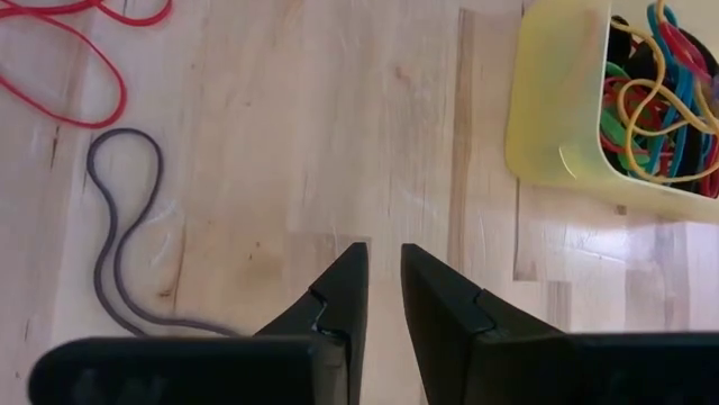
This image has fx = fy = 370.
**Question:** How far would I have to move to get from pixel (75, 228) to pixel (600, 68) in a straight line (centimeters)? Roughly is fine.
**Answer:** Around 23cm.

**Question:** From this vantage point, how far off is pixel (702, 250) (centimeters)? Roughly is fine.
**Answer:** Around 26cm.

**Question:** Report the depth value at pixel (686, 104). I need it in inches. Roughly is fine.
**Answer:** Around 8in.

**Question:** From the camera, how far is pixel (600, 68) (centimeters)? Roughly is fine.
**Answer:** Around 15cm.

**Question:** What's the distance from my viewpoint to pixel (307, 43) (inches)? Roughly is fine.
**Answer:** Around 7in.

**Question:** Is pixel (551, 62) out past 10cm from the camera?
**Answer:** Yes.

